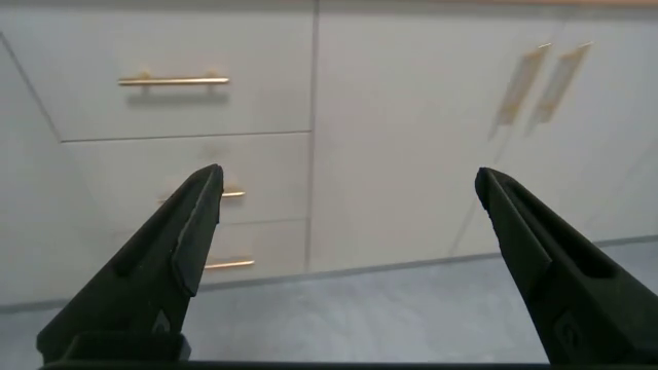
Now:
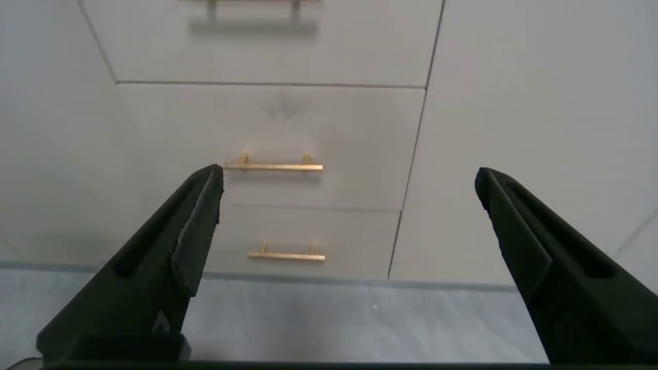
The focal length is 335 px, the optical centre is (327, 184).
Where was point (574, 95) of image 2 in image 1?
[409, 127]
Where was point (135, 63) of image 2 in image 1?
[79, 128]
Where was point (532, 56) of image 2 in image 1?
[376, 106]
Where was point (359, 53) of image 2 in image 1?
[260, 112]
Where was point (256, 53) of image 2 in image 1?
[182, 116]
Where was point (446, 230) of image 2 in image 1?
[346, 228]
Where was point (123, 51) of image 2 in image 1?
[69, 121]
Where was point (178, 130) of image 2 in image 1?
[118, 175]
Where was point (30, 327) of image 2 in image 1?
out of view
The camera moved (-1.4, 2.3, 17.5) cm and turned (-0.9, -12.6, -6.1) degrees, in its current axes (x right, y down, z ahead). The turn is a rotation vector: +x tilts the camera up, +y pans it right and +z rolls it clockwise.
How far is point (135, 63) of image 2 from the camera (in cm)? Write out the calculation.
Same point in image 1: (79, 128)
Lens distortion: small
With the camera's turn undone = (79, 128) rotated by (0.9, 12.6, 6.1) degrees = (184, 110)
Disparity in x = 184 - 135 = 49 px
Pixels from centre = 184 - 327 = -143 px
Depth = (focal length * move right - pixels from centre * move ahead) / disparity = (335 * (-1.4) - (-143) * 17.5) / 49 = (-469 - (-2502.5)) / 49 = 2033.5 / 49 = 41.5 cm
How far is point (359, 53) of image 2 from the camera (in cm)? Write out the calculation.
Same point in image 1: (260, 112)
Lens distortion: small
With the camera's turn undone = (260, 112) rotated by (0.9, 12.6, 6.1) degrees = (342, 105)
Disparity in y = 105 - 53 = 52 px
Pixels from centre = 105 - 184 = -79 px
Depth = (focal length * move down - pixels from centre * move ahead) / disparity = (335 * 2.3 - (-79) * 17.5) / 52 = (770.5 - (-1382.5)) / 52 = 2153 / 52 = 41.4 cm
